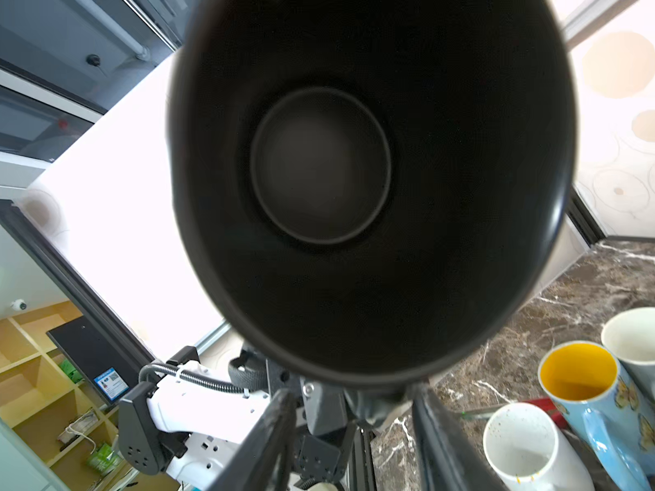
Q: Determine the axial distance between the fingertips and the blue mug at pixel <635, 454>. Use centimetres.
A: Approx. 10.1 cm.
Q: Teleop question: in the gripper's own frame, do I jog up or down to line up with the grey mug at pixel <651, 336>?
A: Down.
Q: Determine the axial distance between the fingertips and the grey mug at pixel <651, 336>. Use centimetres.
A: Approx. 18.5 cm.
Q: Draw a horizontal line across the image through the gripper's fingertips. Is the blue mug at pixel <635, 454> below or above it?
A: Below.
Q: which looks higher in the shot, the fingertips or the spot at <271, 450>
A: The fingertips.
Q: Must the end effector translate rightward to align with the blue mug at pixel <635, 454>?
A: yes
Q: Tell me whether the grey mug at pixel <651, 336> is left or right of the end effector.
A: right
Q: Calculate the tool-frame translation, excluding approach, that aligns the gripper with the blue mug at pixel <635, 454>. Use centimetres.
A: Right by 30.1 cm, down by 23.3 cm.
